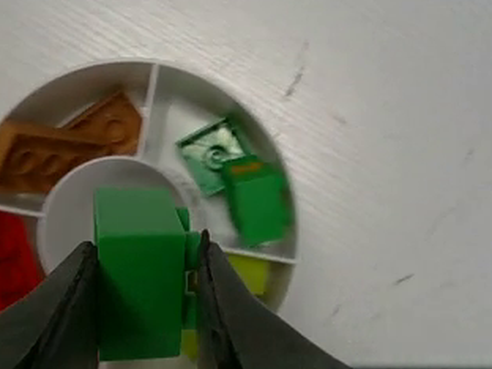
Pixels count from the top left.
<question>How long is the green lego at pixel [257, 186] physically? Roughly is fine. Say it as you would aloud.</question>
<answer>Four centimetres.</answer>
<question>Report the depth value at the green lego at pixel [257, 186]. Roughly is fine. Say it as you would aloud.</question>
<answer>Twenty-seven centimetres.</answer>
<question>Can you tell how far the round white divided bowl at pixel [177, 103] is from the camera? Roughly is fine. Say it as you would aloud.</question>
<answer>Twenty-eight centimetres.</answer>
